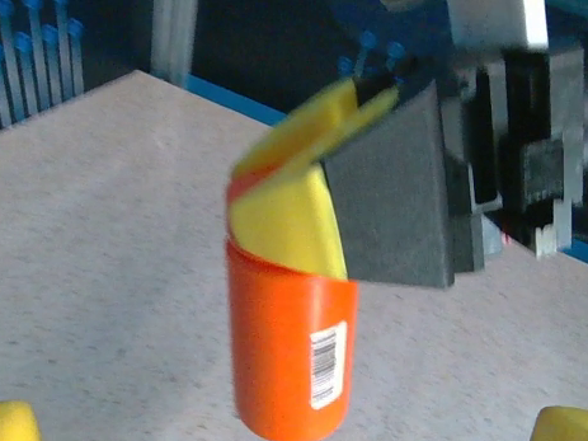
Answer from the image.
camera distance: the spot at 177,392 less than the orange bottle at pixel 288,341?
No
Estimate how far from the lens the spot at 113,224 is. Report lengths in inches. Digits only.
18
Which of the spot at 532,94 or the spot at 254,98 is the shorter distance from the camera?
spot at 532,94
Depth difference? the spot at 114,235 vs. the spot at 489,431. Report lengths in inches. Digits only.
3
